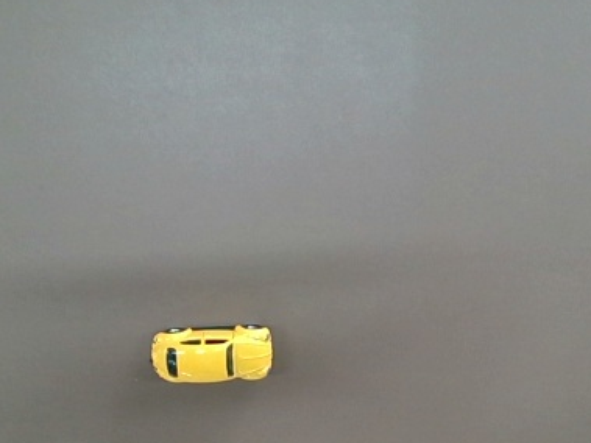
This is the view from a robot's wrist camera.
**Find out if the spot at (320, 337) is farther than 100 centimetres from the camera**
no

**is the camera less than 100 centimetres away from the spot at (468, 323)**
yes

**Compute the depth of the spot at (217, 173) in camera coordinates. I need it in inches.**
about 20.6 inches

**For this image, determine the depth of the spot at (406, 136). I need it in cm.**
about 53.7 centimetres

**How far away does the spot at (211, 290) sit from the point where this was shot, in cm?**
about 53.4 centimetres

